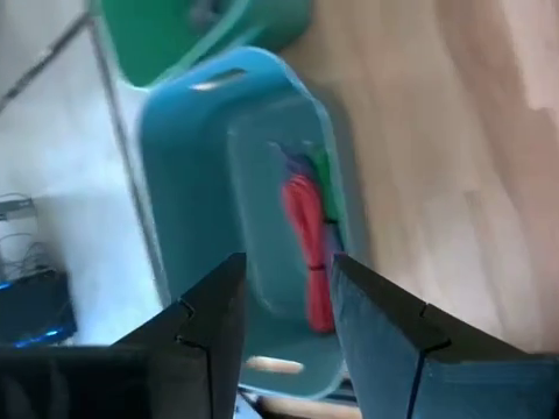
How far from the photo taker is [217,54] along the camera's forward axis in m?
0.300

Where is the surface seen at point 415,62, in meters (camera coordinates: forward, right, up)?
(0.328, 0.115, 0.125)

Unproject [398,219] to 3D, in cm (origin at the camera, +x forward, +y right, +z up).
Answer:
(35.5, 10.9, -0.9)

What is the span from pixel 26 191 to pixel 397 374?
129.86 inches

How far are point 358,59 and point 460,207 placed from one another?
16.1 cm

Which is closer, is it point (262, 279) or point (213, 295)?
point (213, 295)

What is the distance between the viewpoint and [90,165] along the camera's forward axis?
2181mm

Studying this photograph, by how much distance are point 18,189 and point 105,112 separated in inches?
54.49

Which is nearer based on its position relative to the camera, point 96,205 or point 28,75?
point 96,205

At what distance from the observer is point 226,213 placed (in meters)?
0.440

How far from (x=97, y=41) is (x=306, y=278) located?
2.113 m

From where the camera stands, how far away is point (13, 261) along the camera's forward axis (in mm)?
2615

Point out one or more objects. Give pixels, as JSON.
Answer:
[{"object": "red cable", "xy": [304, 246]}]

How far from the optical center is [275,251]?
17.06 inches

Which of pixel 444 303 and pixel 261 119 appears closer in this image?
pixel 444 303

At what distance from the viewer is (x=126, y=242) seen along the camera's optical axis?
2.079m

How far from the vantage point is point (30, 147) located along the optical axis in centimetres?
259.6

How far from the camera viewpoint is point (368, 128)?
1.175 ft
